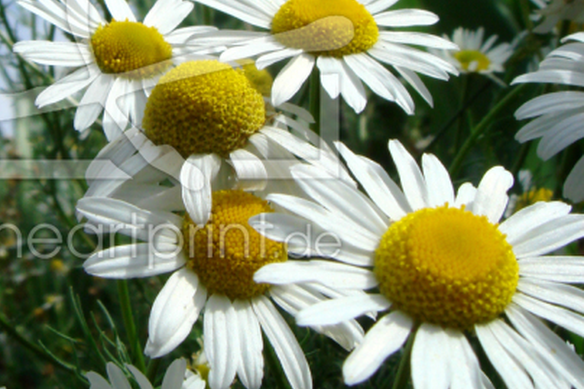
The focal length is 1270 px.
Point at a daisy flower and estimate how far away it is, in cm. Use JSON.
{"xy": [207, 281], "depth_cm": 14.2}
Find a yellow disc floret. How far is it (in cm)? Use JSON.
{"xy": [447, 268], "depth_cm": 13.2}
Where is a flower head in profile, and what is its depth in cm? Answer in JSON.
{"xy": [327, 29], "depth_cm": 16.5}
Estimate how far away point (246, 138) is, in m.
0.154
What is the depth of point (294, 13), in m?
0.166
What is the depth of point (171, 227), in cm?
14.5
